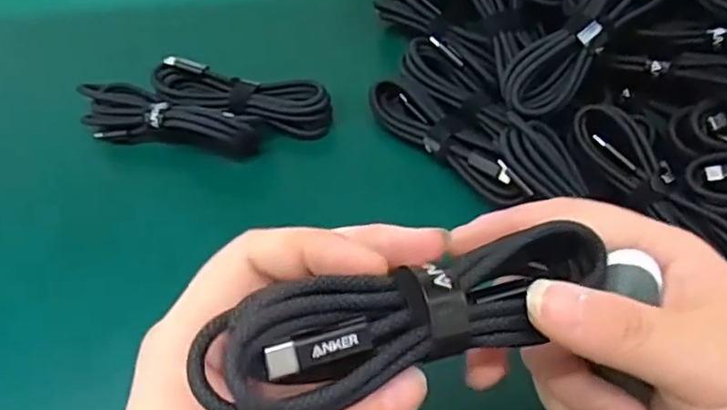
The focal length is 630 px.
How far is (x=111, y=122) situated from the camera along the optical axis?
1.273 ft

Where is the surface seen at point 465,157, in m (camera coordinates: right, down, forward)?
(0.055, -0.025, 0.340)

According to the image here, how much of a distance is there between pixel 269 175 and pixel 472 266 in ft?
0.779

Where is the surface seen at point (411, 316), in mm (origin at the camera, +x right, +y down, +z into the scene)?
(12, 29, 163)

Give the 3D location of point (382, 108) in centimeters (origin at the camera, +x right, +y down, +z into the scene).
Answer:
(1.1, -5.7, 37.4)

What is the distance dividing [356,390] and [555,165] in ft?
0.626

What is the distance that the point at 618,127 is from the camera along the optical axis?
0.315 metres

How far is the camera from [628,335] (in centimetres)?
16.4

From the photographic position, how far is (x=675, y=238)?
0.194 m

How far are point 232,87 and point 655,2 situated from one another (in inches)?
9.45

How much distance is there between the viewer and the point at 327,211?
401 mm

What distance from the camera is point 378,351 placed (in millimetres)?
158

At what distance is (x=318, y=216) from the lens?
400mm

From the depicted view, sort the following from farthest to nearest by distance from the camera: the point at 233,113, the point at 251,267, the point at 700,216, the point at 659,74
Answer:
the point at 233,113 → the point at 659,74 → the point at 700,216 → the point at 251,267

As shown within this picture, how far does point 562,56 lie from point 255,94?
0.581ft

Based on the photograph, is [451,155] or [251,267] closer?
[251,267]

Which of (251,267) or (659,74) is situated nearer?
(251,267)

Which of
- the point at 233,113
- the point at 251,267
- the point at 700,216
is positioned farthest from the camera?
the point at 233,113

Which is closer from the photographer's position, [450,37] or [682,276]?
[682,276]

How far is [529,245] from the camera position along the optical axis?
18.0 centimetres

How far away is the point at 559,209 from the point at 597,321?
4.6cm

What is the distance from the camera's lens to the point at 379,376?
0.158 meters

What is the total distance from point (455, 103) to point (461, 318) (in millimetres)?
219
